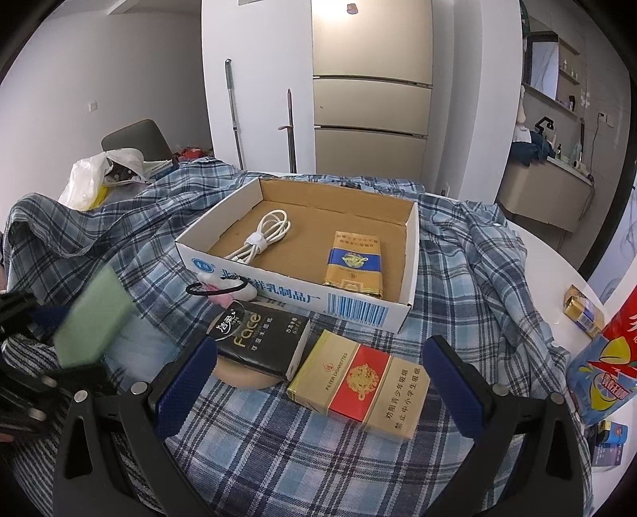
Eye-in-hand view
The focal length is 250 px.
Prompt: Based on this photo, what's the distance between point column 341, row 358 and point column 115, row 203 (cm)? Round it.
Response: It comes to 44 centimeters.

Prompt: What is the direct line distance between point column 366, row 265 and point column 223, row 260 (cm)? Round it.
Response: I'd say 14 centimeters.

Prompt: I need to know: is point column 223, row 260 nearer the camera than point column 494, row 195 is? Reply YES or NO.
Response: YES

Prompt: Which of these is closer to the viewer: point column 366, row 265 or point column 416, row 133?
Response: Point column 366, row 265 is closest.

